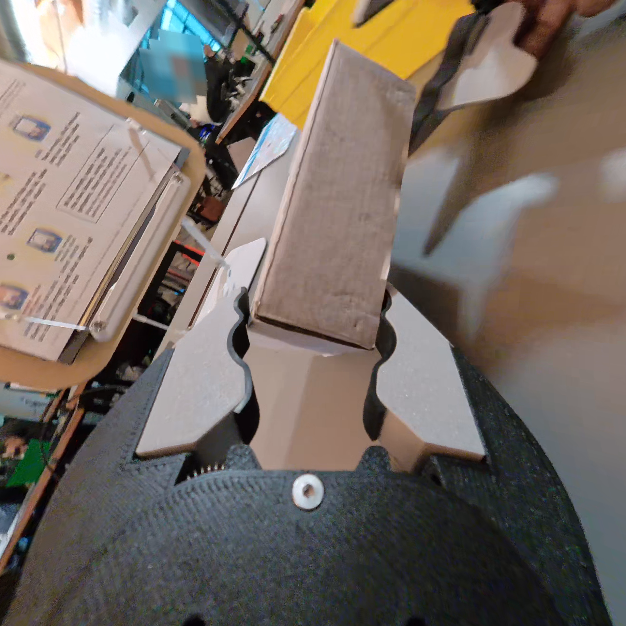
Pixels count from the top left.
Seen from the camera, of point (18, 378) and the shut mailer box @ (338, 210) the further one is point (18, 378).
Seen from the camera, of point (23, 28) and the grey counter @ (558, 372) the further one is point (23, 28).
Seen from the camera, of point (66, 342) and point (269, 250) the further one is point (66, 342).
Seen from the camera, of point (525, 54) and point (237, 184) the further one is point (237, 184).
